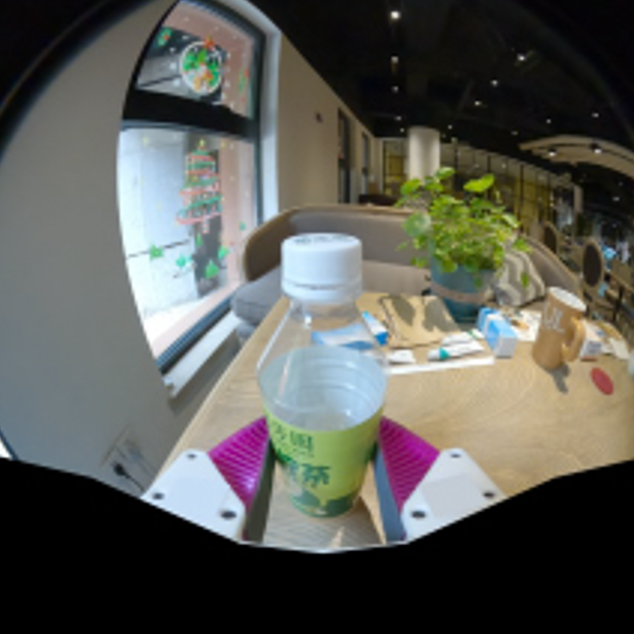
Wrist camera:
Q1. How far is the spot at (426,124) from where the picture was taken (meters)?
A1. about 3.680 meters

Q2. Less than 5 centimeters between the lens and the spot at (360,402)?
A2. no

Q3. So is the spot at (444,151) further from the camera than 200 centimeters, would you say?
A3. yes

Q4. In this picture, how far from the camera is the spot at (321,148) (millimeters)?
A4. about 2345 millimeters

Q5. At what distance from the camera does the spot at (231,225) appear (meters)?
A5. about 1.367 meters

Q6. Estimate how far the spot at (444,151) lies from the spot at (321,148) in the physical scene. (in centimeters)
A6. about 398.6 centimeters

